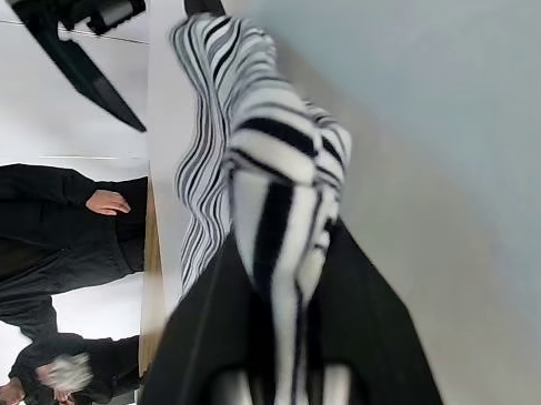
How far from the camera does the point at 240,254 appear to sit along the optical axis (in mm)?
69

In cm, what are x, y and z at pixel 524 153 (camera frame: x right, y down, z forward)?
(6.5, -1.3, 8.8)

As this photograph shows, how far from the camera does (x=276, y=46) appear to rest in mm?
182

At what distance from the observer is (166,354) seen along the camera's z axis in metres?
0.057

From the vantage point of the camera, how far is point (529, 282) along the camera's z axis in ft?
0.290

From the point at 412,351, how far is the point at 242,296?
0.098ft

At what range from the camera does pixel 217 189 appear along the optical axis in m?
0.169

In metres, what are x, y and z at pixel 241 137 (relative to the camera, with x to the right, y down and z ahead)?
(-0.006, -0.014, 0.071)

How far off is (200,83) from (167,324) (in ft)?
0.405

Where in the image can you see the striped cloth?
(274, 175)

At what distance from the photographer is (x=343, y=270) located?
0.065 meters

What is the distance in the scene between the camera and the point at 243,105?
7.5 cm

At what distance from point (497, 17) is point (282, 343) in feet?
0.331

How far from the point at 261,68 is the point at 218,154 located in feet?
0.162

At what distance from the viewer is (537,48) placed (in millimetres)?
85
